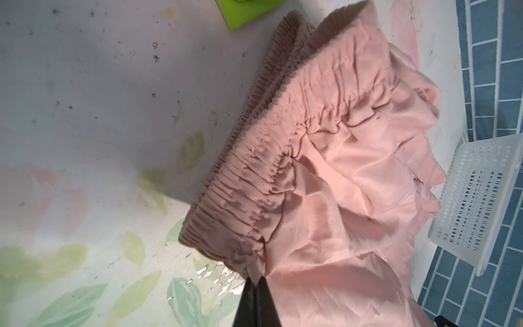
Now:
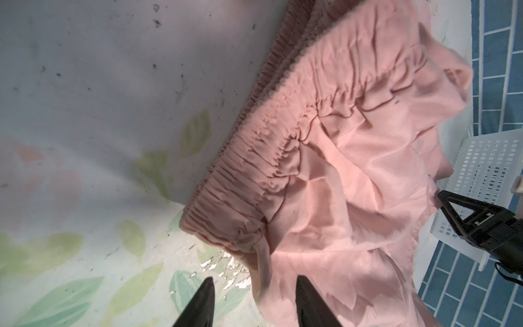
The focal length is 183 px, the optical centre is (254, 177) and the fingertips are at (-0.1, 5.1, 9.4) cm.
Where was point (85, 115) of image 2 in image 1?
[92, 140]
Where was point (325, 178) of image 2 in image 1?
[321, 192]
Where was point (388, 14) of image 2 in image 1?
[365, 42]
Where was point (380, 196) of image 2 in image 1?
[369, 202]
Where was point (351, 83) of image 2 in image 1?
[336, 102]
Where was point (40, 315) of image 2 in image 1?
[49, 319]
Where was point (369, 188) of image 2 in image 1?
[359, 196]
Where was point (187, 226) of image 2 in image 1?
[184, 241]
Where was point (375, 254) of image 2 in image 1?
[369, 259]
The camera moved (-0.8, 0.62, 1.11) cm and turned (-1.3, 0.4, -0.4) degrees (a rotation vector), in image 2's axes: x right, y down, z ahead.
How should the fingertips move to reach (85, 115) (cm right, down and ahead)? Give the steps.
Same point in image 1: (92, 140)
Lens distortion: small
With the camera's turn undone = (92, 140) rotated by (1.3, -0.4, 0.4) degrees = (89, 134)
Parallax in y = 134 - 115 = 19 px
Pixels from centre = 134 - 177 = -43 px
Depth = (focal length * move down - pixels from centre * move ahead) / parallax = (183 * 0.62 - (-43) * 1.11) / 19 = (113.46 - (-47.73)) / 19 = 161.19 / 19 = 8.5 cm
Right of the camera ≈ -7.8 cm
Down from the camera ≈ -2.7 cm
From the fingertips = (right, down, depth) - fingertips = (-7.8, -2.7, 8.5) - (-0.1, 5.1, 9.4) = (-7.7, -7.8, -0.9) cm
Between the fingers? no
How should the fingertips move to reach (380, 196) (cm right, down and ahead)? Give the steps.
Same point in image 1: (369, 202)
Lens distortion: small
With the camera's turn undone = (369, 202) rotated by (1.3, -0.4, 0.4) degrees = (367, 198)
Parallax in x = 367 - 380 = -13 px
Pixels from centre = 367 - 254 = 113 px
Depth = (focal length * move right - pixels from centre * move ahead) / parallax = (183 * (-0.8) - 113 * 1.11) / (-13) = (-146.4 - 125.43) / (-13) = -271.83 / (-13) = 20.9 cm
Right of the camera ≈ 14.4 cm
Down from the camera ≈ 1.9 cm
From the fingertips = (right, down, depth) - fingertips = (14.4, 1.9, 20.9) - (-0.1, 5.1, 9.4) = (14.5, -3.2, 11.5) cm
Between the fingers? no
